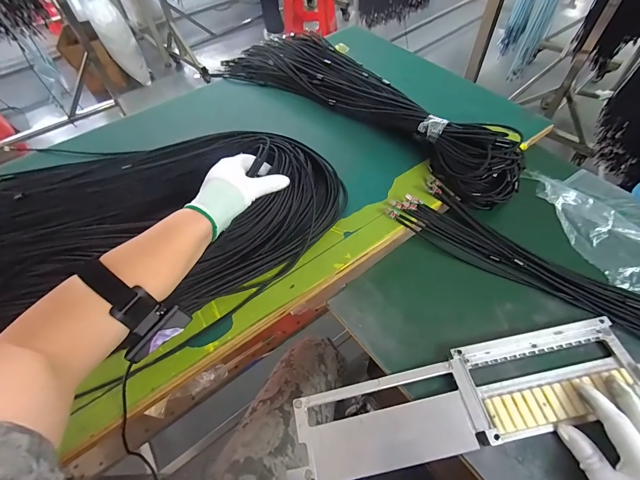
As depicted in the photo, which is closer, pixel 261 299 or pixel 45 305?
pixel 45 305

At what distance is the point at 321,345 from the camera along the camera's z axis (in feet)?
2.13

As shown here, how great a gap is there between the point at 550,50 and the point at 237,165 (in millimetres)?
2578

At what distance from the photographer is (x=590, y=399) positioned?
338 mm

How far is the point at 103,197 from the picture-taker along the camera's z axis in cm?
52.7

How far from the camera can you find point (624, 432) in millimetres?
306

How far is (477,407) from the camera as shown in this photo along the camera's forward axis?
1.152 feet

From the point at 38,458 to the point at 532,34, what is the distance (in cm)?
179.7

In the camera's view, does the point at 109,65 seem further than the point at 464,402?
Yes

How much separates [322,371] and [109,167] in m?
0.53

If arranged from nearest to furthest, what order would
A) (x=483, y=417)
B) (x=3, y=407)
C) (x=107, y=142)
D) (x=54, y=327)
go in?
1. (x=3, y=407)
2. (x=54, y=327)
3. (x=483, y=417)
4. (x=107, y=142)

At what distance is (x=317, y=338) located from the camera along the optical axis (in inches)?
25.65

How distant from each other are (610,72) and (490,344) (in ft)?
7.75

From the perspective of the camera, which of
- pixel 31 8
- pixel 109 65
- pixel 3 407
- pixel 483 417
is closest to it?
pixel 3 407

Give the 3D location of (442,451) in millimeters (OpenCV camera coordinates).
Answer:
(128, 221, 337)

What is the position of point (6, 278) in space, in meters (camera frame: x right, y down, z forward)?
(-0.431, 0.053, 0.443)

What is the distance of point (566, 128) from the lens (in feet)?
5.71

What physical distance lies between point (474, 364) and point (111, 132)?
82.6 cm

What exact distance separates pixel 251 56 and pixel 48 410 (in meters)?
0.81

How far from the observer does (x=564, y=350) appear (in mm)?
386

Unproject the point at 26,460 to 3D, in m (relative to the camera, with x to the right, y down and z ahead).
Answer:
(-0.174, 0.131, 0.191)

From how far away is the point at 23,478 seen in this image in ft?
0.60

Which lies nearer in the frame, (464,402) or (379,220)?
(464,402)
